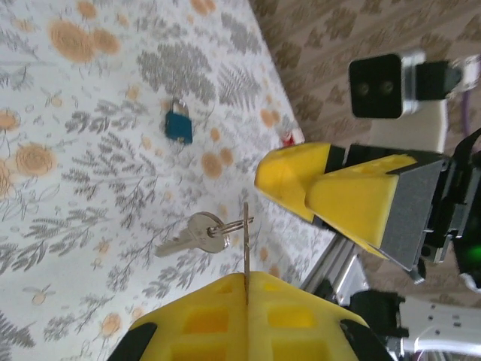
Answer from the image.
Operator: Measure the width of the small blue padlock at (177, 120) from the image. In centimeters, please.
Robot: Probably around 3.3 centimeters.
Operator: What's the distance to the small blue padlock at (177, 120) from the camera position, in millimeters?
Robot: Looks like 383 millimeters.
